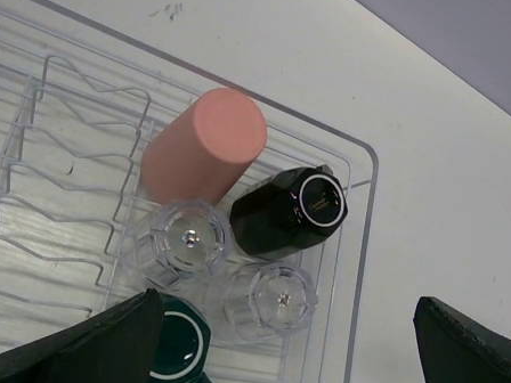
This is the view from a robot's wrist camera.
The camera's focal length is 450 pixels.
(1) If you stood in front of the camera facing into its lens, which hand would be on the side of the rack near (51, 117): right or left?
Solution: Right
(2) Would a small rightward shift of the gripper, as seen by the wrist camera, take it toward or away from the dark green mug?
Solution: Away from
